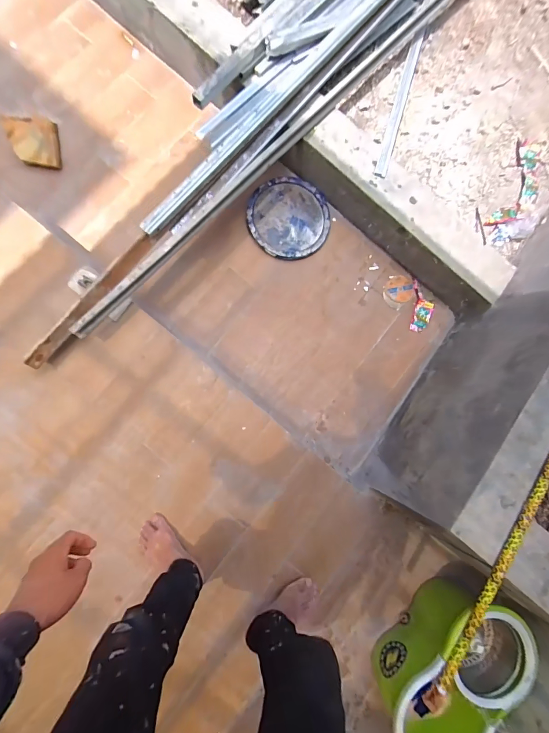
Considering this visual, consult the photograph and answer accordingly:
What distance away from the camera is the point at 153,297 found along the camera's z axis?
125.2cm

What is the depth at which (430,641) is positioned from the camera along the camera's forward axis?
1.085 meters

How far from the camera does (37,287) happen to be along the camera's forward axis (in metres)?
1.071

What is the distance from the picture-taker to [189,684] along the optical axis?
1.045 meters

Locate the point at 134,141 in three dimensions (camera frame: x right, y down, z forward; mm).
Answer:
(-512, -824, 1309)

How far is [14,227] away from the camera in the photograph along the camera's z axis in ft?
3.490

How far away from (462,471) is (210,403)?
0.709 meters

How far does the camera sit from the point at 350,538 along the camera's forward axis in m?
1.133

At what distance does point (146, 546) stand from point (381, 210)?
1.299m

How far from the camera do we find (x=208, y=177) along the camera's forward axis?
1061 mm

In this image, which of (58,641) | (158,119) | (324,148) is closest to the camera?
(58,641)

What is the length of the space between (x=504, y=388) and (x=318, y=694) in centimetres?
76.0

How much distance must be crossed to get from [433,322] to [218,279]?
827 mm

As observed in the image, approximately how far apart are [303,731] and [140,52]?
6.530 ft

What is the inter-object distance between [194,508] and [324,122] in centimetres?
131.9

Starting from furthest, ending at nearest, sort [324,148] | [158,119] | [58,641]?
[158,119] → [324,148] → [58,641]

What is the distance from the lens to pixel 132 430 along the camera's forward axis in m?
1.073

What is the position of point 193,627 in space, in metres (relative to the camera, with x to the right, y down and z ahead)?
(-0.244, 0.782, 1.070)

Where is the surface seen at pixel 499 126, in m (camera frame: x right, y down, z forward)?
(0.866, -0.921, 1.375)

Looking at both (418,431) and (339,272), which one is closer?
(418,431)

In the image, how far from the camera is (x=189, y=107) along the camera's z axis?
1333 millimetres

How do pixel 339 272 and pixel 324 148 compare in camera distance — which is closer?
pixel 324 148

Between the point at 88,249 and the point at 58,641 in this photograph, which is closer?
the point at 58,641
